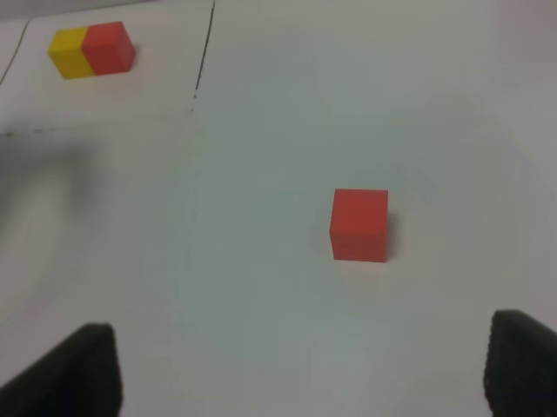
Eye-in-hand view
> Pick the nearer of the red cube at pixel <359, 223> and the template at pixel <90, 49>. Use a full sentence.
When the red cube at pixel <359, 223> and the template at pixel <90, 49> are compared by distance to the camera, the closer is the red cube.
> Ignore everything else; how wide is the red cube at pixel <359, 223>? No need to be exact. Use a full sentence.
The physical width of the red cube at pixel <359, 223> comes out to 40 mm.
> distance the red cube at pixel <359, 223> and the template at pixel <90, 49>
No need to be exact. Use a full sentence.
A straight line from the red cube at pixel <359, 223> to the template at pixel <90, 49> would be 384 mm long.
